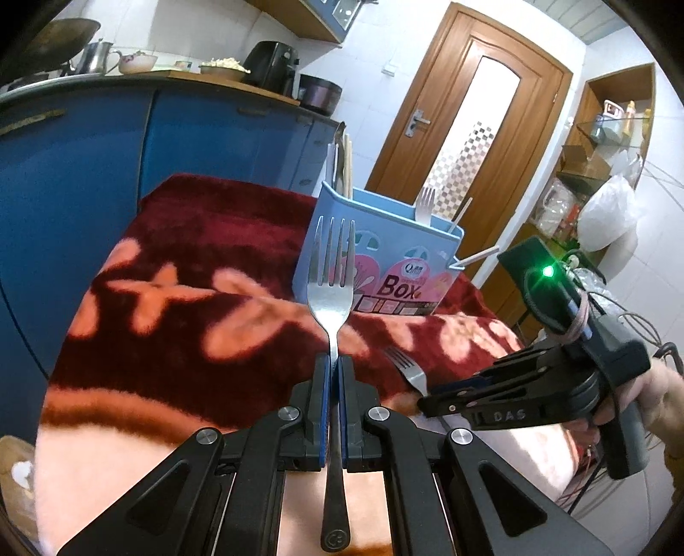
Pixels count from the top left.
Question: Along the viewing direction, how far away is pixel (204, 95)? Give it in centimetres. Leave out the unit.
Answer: 44

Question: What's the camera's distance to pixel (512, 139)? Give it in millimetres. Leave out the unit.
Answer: 1071

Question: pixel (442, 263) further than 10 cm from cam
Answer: Yes

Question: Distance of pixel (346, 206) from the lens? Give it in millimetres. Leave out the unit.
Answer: 206

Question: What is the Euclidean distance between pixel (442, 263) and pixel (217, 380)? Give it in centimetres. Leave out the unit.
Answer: 24

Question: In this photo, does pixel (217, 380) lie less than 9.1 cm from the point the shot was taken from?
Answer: No

